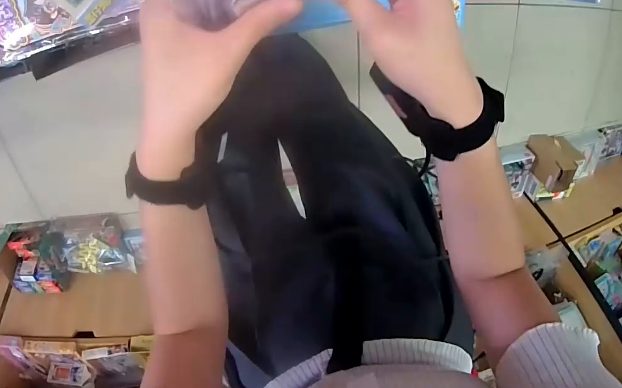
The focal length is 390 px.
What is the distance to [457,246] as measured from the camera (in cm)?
32.2

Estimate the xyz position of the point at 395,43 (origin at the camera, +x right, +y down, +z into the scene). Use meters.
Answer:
(0.045, -0.076, 0.187)

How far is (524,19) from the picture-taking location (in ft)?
3.773

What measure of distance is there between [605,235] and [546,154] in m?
0.598

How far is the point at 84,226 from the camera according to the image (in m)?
1.214

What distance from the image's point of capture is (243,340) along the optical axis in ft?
1.403

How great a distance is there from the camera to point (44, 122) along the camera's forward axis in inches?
46.97

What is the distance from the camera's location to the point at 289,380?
0.385 metres

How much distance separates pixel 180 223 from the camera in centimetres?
26.0

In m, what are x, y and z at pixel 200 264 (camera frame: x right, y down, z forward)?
(-0.083, 0.055, 0.287)

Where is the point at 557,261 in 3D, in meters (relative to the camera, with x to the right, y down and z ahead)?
(1.007, 0.301, 1.349)

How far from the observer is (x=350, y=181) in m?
0.549

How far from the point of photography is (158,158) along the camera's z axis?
232 millimetres
